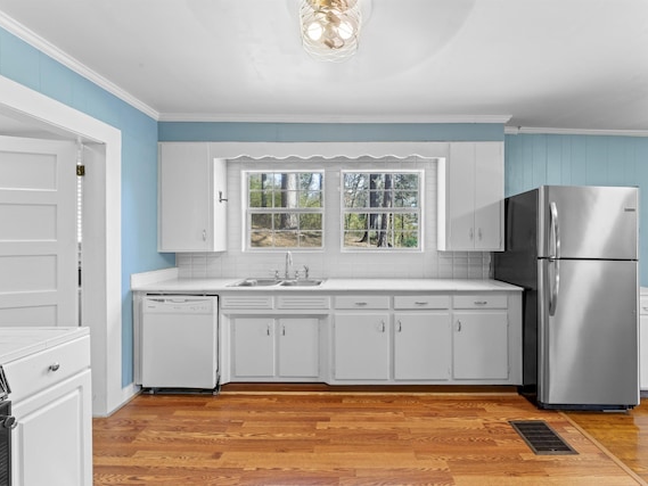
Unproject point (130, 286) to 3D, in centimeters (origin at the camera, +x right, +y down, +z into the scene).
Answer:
(-157, 35, 367)

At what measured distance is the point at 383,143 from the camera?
4187 mm

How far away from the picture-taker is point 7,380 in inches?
59.8

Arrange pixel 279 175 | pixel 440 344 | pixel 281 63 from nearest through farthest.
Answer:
1. pixel 281 63
2. pixel 440 344
3. pixel 279 175

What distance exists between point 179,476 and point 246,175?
285 cm

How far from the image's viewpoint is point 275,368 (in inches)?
150

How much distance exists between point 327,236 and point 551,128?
2.50 metres

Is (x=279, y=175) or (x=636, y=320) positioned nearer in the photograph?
(x=636, y=320)

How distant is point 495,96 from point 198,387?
3.35 meters

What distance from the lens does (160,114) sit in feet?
13.6

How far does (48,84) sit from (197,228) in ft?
5.63

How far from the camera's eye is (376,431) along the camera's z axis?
3.05 meters

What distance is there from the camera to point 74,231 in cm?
322

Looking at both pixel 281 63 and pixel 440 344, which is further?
pixel 440 344

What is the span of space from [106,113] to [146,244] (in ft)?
3.75

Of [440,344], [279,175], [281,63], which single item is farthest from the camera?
[279,175]

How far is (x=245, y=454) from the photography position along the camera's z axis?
2.72 meters

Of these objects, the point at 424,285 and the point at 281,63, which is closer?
the point at 281,63

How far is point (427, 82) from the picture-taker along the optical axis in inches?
130

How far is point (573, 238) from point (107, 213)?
3434 mm

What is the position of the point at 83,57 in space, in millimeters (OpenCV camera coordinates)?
(-1532, -1184, 2885)

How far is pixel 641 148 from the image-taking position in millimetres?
4676

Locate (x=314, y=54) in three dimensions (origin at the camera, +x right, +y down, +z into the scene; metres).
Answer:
(-0.04, -0.92, 2.21)
